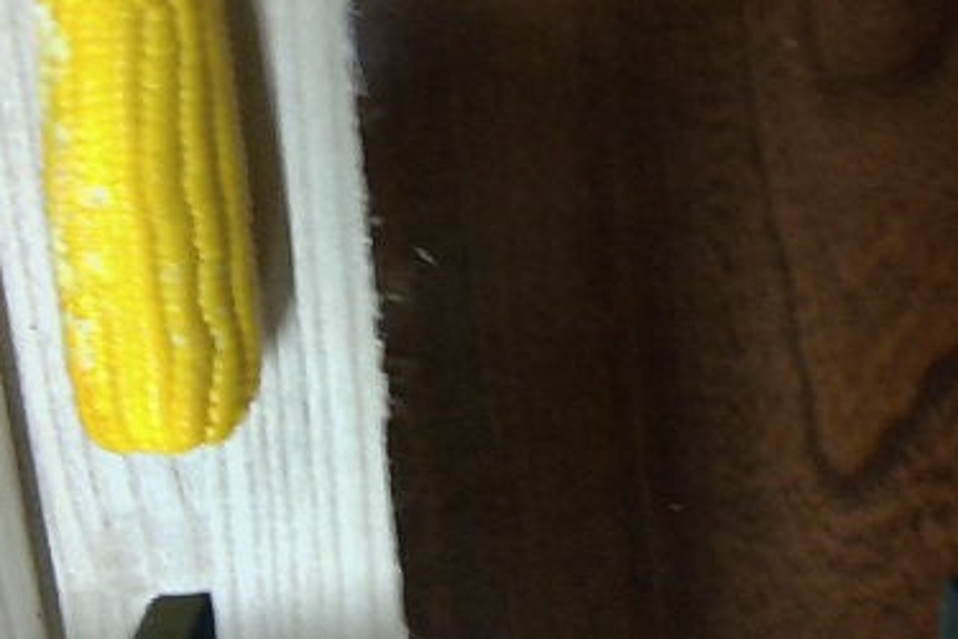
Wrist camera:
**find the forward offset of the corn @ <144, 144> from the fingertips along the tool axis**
approximately 12.8 cm

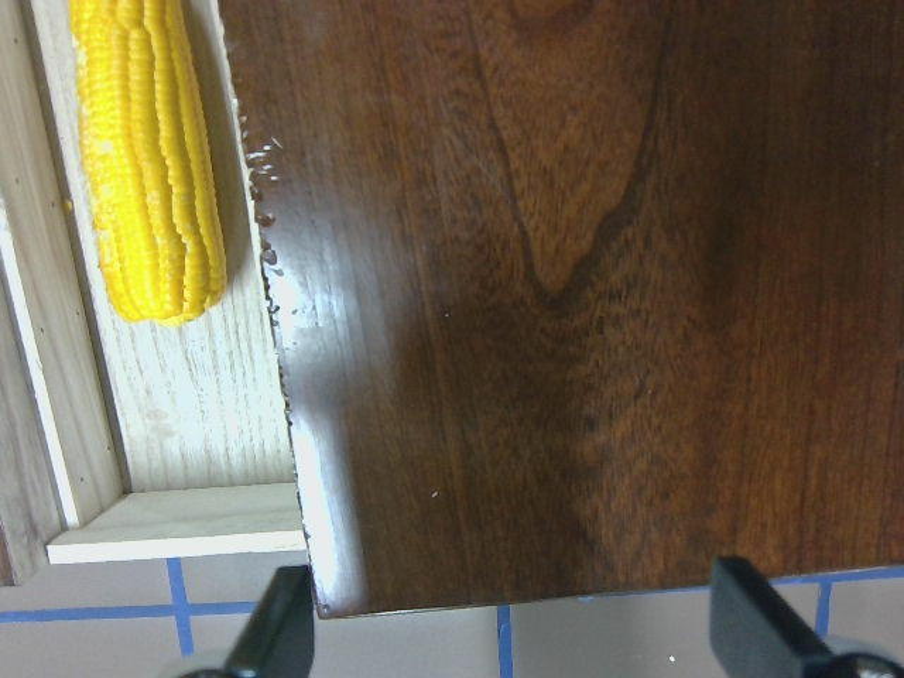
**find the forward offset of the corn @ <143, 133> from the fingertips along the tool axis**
approximately 11.8 cm

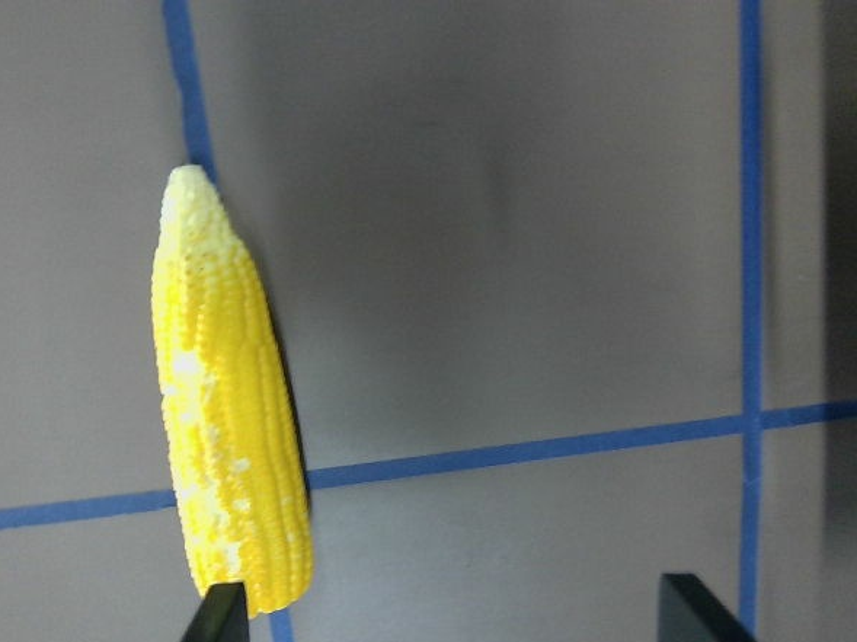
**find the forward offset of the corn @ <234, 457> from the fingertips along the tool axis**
approximately 10.0 cm

